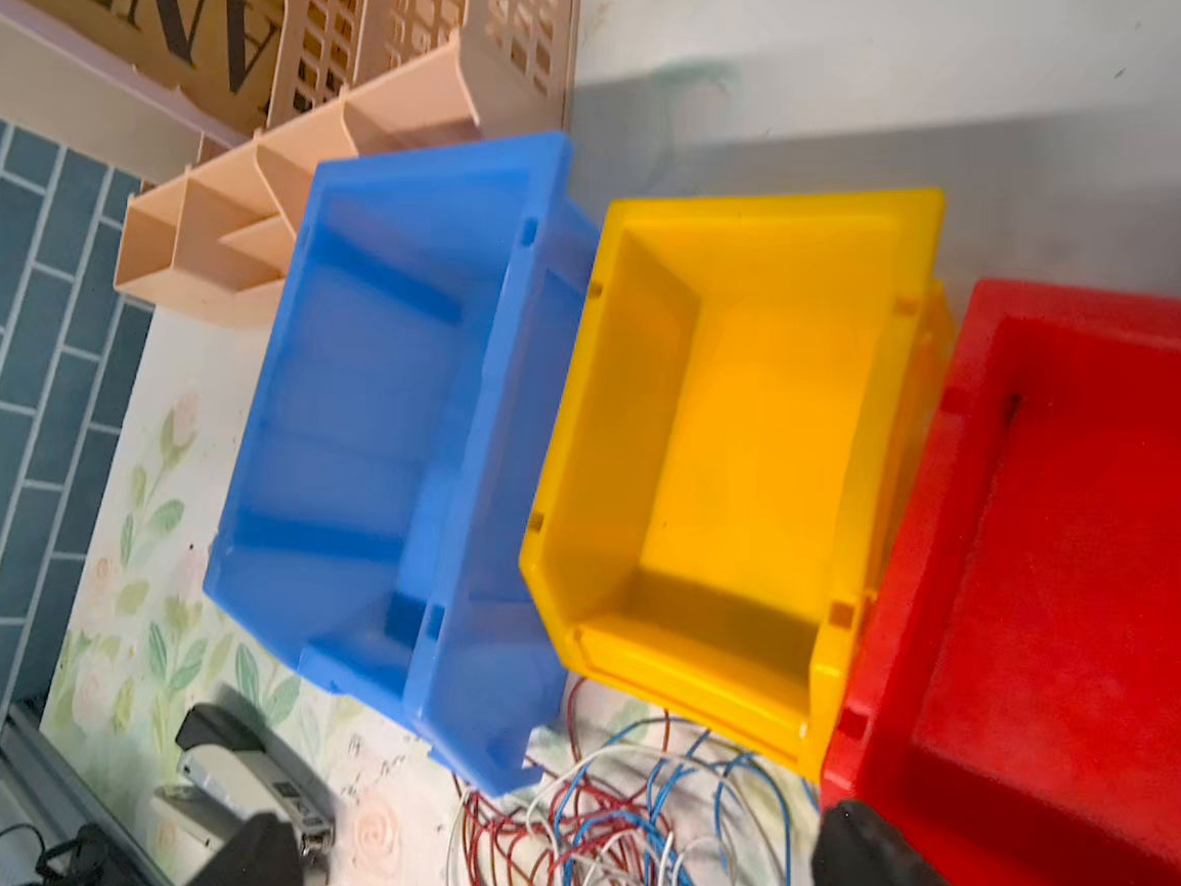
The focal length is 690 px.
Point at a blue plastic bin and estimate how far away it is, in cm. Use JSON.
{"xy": [417, 364], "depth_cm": 39.8}
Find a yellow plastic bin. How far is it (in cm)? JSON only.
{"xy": [764, 339], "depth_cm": 30.9}
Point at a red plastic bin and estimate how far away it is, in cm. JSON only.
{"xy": [1174, 722], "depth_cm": 21.3}
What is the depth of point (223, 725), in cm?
44.7
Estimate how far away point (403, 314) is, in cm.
38.6
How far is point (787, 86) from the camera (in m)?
0.334
